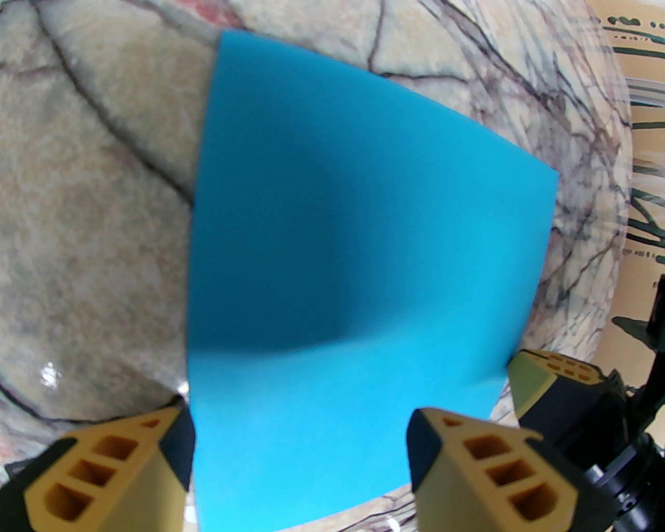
- closer to viewer pixel (87, 97) vs pixel (513, 273): pixel (87, 97)
- pixel (286, 149) camera range: 0.086 m
- depth gap pixel (514, 48) vs pixel (145, 518): 0.068 m
- pixel (54, 414) z distance from camera: 0.072 m
